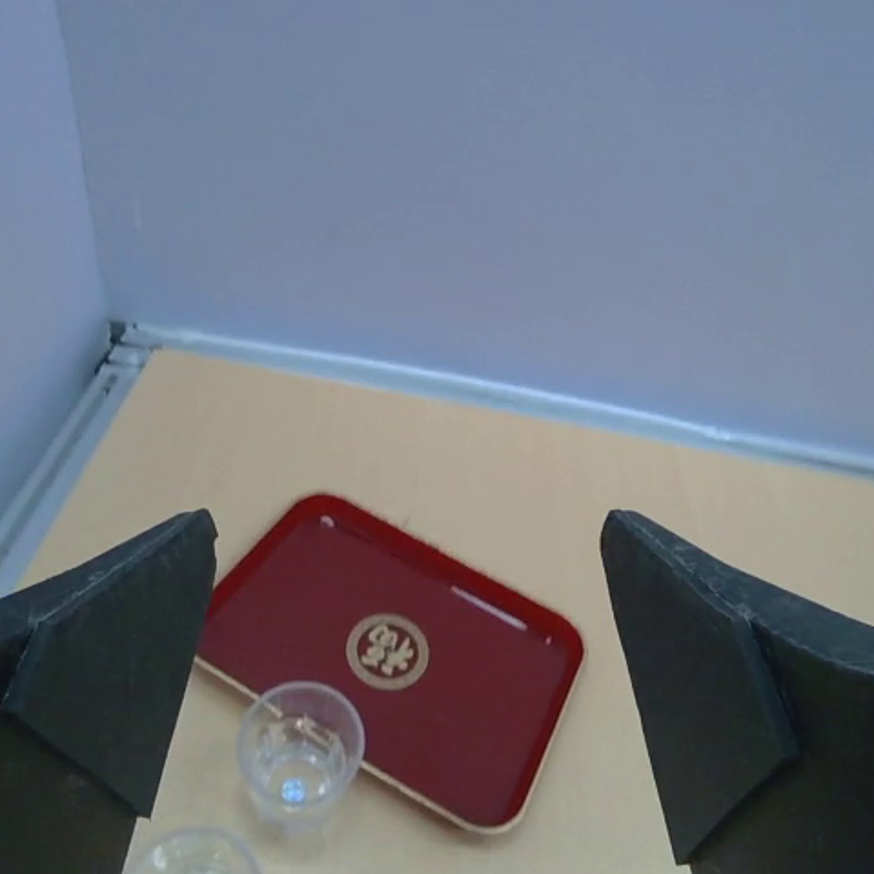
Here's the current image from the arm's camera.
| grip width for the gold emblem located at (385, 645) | 5.5 cm |
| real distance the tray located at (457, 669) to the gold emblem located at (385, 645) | 5.1 cm |
